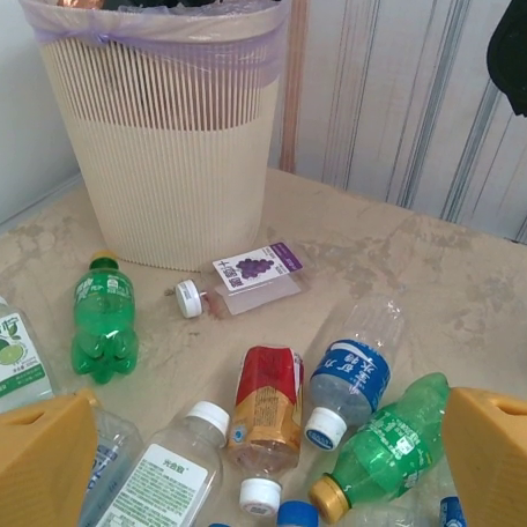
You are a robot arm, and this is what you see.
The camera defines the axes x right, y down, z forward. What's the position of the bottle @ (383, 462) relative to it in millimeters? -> (91, 162, 336)
